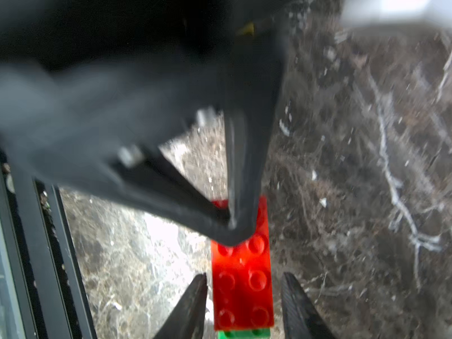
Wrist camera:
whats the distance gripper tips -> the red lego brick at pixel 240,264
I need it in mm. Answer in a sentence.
The distance from the fingertips to the red lego brick at pixel 240,264 is 8 mm.
